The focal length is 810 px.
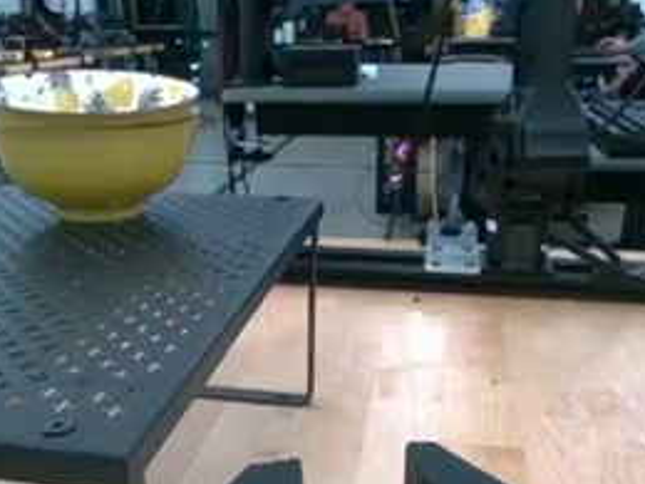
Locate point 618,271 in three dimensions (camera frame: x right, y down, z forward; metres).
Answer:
(0.259, 0.028, 0.724)

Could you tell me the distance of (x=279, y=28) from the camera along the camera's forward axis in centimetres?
117.3

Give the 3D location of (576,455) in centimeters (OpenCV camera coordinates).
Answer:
(14.5, 12.3, 46.0)

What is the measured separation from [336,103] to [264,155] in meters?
0.178

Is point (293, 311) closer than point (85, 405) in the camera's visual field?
No

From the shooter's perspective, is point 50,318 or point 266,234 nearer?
point 50,318

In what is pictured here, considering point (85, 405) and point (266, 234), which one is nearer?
point (85, 405)

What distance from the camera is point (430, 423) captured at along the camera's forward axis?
49.4 centimetres

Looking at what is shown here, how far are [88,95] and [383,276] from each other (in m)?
0.354

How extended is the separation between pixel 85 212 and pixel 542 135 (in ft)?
1.387

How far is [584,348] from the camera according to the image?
0.613 m

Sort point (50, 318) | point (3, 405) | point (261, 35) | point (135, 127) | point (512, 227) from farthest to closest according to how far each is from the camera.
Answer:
point (261, 35) > point (512, 227) > point (135, 127) > point (50, 318) > point (3, 405)

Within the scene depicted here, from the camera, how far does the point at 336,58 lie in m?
1.160

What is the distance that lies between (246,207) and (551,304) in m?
0.347

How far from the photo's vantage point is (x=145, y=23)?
4410 mm

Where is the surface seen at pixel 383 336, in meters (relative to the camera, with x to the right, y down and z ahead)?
(0.046, 0.074, 0.630)

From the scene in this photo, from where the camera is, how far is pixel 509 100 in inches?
28.42

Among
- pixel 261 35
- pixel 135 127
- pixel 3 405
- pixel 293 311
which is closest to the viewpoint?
pixel 3 405

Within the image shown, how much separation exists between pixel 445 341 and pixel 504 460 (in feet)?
0.592

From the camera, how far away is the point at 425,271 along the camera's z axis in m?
0.746

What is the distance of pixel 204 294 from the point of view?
0.323 meters

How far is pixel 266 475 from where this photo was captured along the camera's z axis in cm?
9.1

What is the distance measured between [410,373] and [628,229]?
610 mm
